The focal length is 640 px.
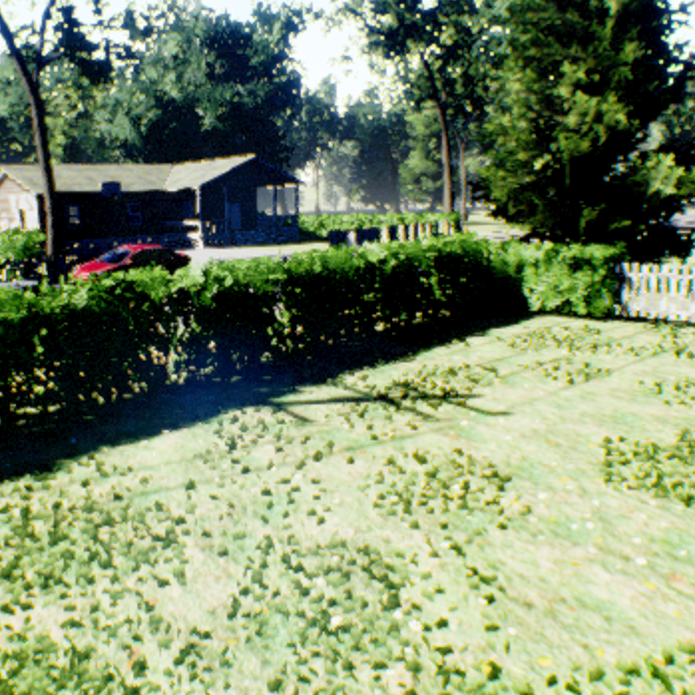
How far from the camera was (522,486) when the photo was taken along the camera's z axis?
24.6 feet

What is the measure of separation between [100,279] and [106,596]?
20.3 feet

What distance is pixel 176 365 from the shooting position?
33.6 ft

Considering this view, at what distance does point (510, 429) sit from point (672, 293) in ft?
27.8

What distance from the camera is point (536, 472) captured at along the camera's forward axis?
7.86 m

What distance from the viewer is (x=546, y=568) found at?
234 inches

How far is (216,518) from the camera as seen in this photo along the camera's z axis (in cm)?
650

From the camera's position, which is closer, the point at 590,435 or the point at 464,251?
the point at 590,435

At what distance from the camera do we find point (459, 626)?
16.8ft

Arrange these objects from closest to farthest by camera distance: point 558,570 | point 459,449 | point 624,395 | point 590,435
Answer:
1. point 558,570
2. point 459,449
3. point 590,435
4. point 624,395

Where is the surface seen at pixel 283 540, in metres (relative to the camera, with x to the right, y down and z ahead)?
(-0.64, 1.76, 6.07)

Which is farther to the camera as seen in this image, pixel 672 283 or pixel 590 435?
pixel 672 283

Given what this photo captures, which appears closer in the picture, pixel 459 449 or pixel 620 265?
pixel 459 449

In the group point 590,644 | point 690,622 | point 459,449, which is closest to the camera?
point 590,644

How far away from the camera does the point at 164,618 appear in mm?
4953

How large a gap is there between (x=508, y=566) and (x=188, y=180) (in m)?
44.6

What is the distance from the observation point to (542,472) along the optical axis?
7.86 meters

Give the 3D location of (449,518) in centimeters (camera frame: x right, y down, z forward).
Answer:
(91, 164, 672)

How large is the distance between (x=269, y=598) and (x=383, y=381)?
256 inches

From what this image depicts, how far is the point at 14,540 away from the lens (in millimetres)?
5894

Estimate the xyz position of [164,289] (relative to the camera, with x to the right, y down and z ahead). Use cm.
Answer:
(-301, -95, 993)

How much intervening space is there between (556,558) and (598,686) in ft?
4.98

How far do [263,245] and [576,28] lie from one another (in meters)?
29.7
